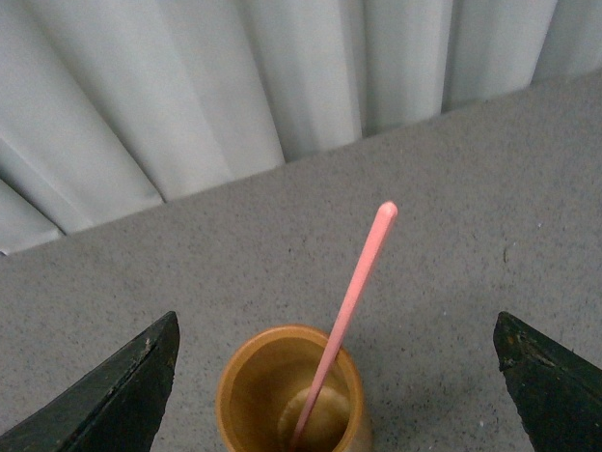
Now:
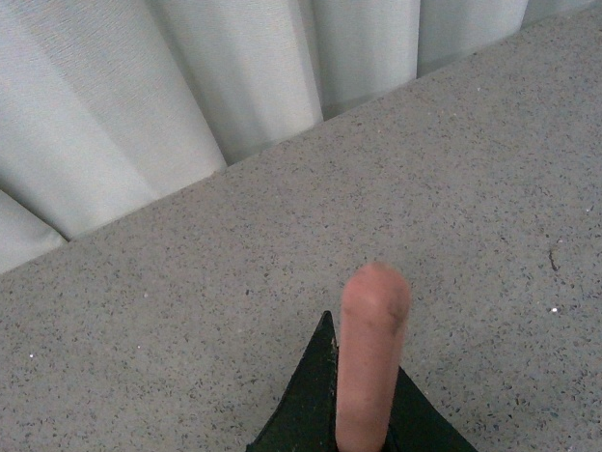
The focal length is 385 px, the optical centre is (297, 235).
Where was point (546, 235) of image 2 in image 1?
[505, 238]
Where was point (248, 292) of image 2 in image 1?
[290, 250]
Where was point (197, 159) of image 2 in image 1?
[265, 155]
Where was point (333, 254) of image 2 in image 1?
[352, 232]
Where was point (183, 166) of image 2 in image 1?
[255, 159]
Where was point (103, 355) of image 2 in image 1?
[187, 278]
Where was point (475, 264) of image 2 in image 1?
[450, 251]
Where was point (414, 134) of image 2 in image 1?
[426, 157]
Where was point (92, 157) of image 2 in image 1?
[196, 145]
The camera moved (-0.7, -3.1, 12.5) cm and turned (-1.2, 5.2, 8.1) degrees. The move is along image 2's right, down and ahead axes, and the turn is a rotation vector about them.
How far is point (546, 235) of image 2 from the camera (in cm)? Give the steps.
Same point in image 1: (505, 238)
Lens distortion: small
Without the rotation = (505, 238) rotated by (1.2, -5.2, -8.1) degrees = (460, 204)
Disparity in x = 460 − 546 = -86 px
Pixels from centre = 460 − 297 = 163 px
Depth = (focal length × move right − pixels from centre × move ahead) / disparity = (385 × (-0.7) − 163 × 12.5) / (-86) = (-269.5 − 2037.5) / (-86) = -2307 / (-86) = 26.8 cm
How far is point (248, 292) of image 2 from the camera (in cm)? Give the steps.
Same point in image 1: (290, 250)
Lens distortion: small
Without the rotation = (290, 250) rotated by (1.2, -5.2, -8.1) degrees = (257, 245)
Disparity in y = 245 − 292 = -47 px
Pixels from centre = 245 − 235 = 10 px
Depth = (focal length × move down − pixels from centre × move ahead) / disparity = (385 × (-3.1) − 10 × 12.5) / (-47) = (-1193.5 − 125) / (-47) = -1318.5 / (-47) = 28.1 cm
